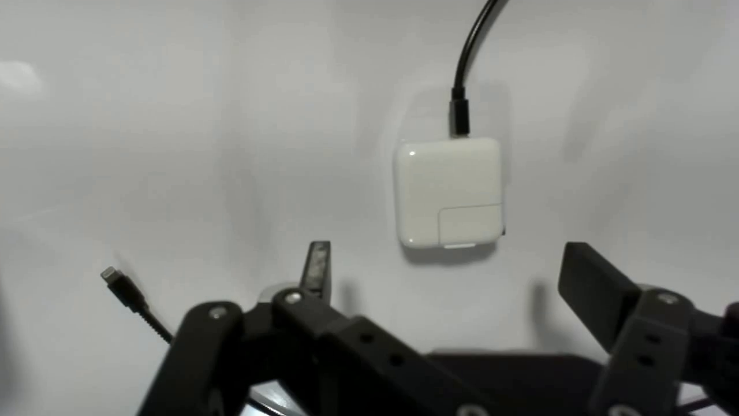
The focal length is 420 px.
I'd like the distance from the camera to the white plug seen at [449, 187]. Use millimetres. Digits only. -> 184
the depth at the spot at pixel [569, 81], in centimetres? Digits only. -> 19
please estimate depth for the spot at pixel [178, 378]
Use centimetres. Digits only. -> 8
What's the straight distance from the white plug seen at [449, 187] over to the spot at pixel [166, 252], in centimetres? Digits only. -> 15
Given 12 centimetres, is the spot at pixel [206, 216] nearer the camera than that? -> no
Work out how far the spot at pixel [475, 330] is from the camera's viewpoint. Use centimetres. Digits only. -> 22
